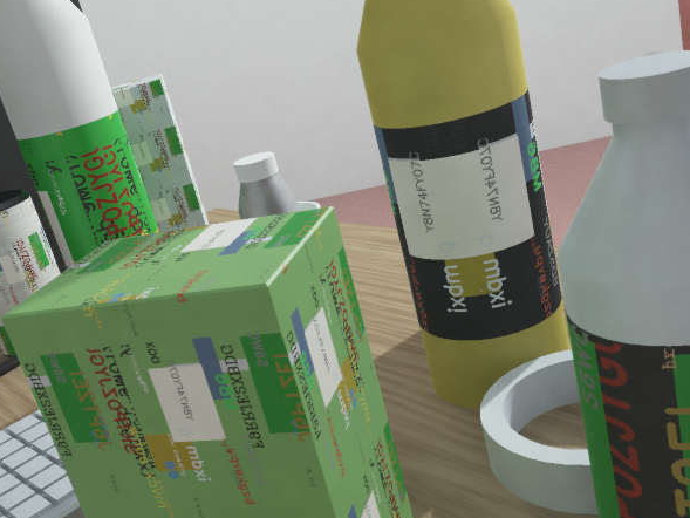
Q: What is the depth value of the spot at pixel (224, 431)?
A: 24.4 centimetres.
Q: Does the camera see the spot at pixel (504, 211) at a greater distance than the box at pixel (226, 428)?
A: Yes.
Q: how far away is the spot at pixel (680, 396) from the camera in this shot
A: 24.1 centimetres.
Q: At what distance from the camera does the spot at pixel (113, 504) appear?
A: 26.9 centimetres.
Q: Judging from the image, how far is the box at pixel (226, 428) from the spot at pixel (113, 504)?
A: 5.7 centimetres.
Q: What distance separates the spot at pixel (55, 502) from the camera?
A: 41.4 centimetres.
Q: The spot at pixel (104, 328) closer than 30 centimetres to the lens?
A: Yes.
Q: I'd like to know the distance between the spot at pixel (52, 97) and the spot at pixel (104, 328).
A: 47.5 centimetres.
